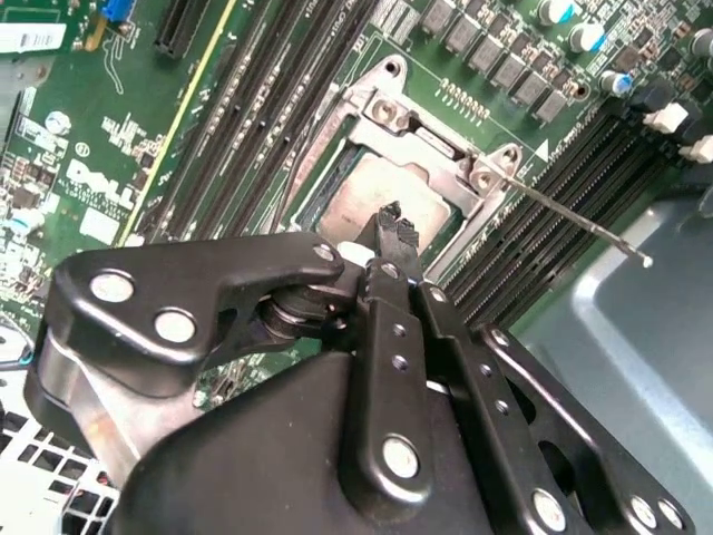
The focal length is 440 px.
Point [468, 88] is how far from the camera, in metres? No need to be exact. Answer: 0.16 metres
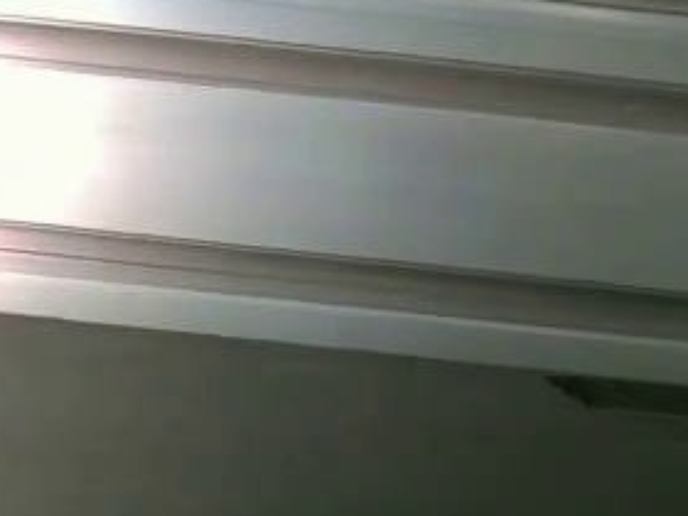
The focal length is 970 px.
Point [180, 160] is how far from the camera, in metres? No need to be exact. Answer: 0.21 metres
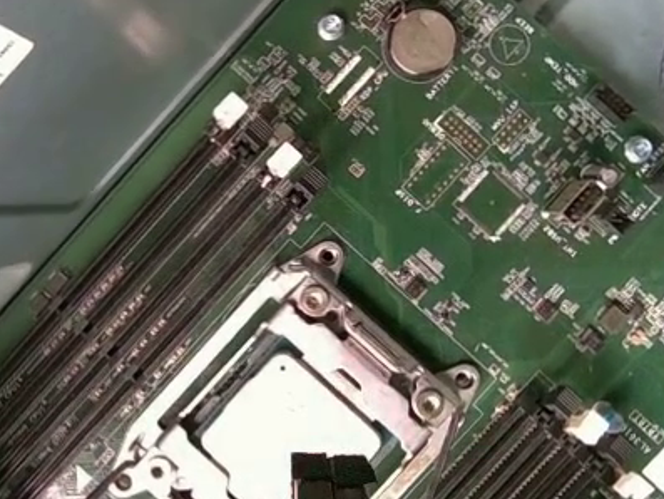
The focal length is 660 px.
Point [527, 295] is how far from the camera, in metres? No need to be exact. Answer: 0.21 metres
